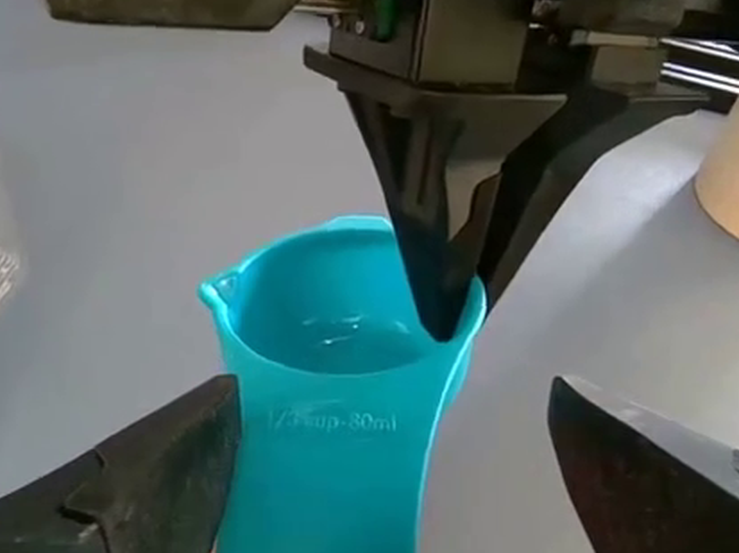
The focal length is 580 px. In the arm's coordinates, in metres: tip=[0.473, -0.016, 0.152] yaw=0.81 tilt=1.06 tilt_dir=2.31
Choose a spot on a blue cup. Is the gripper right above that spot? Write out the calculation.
Blue cup: at (382, 394)
Where the gripper would land: (405, 431)
Gap right in the image: about -0.005 m
Gap up in the image: about 0.008 m
Image right, in the arm's axes = (cos(yaw), sin(yaw)) = (cos(0.81), sin(0.81)) = (0.689, 0.724)
Image up, in the arm's axes = (-sin(yaw), cos(yaw)) = (-0.724, 0.689)
Move = gap right * image right + gap up * image up = -0.005 * (0.689, 0.724) + 0.008 * (-0.724, 0.689) = (-0.009, 0.002) m
New position = tip + move = (0.473, -0.016) + (-0.009, 0.002) = (0.464, -0.014) m
Length of the move = sqrt((-0.009)^2 + 0.002^2) = 0.009 m
Lined up (within 0.02 m)? 0.009 < 0.02, so yes
